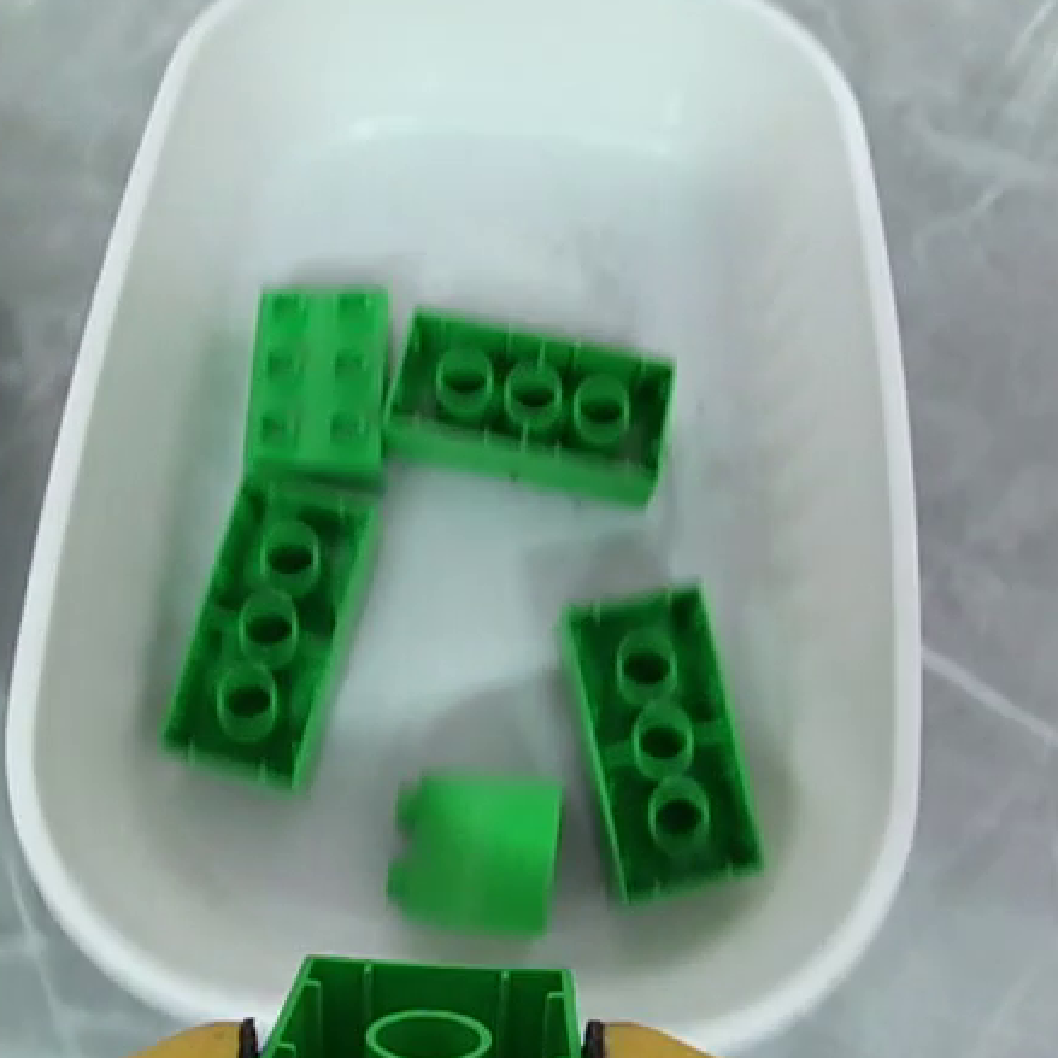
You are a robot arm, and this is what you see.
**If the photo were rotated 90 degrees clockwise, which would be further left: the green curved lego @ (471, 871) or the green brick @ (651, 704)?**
The green curved lego

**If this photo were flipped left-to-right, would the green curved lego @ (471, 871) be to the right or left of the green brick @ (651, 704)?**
Right

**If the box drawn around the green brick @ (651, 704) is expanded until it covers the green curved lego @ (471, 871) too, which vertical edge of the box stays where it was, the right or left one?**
Right

